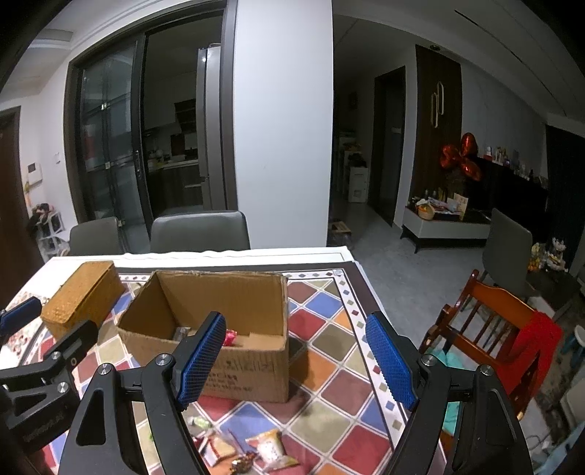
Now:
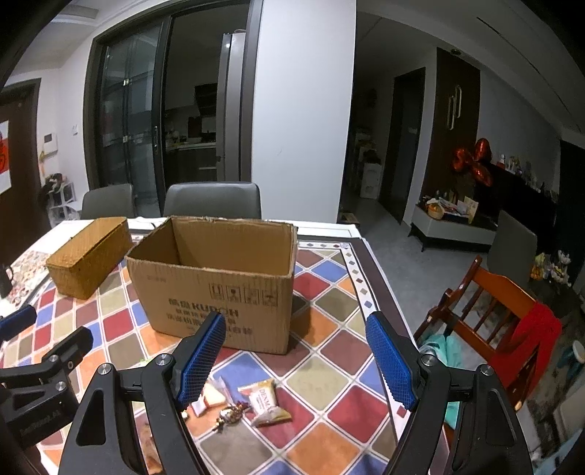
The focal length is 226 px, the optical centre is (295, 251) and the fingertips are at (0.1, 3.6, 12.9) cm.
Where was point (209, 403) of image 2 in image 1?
[220, 455]
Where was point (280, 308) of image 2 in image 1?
[277, 372]
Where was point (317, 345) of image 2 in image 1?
[318, 389]
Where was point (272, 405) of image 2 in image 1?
[279, 455]
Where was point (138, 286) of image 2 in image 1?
[132, 352]
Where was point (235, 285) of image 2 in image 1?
[229, 357]
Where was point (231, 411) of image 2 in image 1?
[241, 461]
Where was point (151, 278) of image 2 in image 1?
[145, 348]
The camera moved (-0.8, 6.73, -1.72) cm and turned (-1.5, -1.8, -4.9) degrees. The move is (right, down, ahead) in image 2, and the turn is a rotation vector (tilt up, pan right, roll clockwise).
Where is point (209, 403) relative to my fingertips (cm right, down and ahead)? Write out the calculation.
Match in image 1: (220, 455)
Lens distortion: too large to triangulate
Depth by eye ≈ 22.6 cm
Right of the camera ≈ -11.1 cm
Down from the camera ≈ 19.5 cm
Offset = (right, down, depth) - fingertips = (-11.1, 19.5, 22.6) - (0.1, 3.6, 12.9) = (-11.2, 15.9, 9.7) cm
Is that point where the fingertips would close? no
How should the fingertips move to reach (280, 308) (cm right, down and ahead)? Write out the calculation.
Match in image 1: (277, 372)
Lens distortion: too large to triangulate
Depth by eye ≈ 25.8 cm
Right of the camera = (x - centre x) * depth / focal length = (280 - 295) * 25.8 / 226 = -1.7 cm
Down from the camera = (y - centre y) * depth / focal length = (308 - 251) * 25.8 / 226 = 6.5 cm
Offset = (right, down, depth) - fingertips = (-1.7, 6.5, 25.8) - (0.1, 3.6, 12.9) = (-1.8, 2.9, 12.9) cm
Is that point where the fingertips would close? no
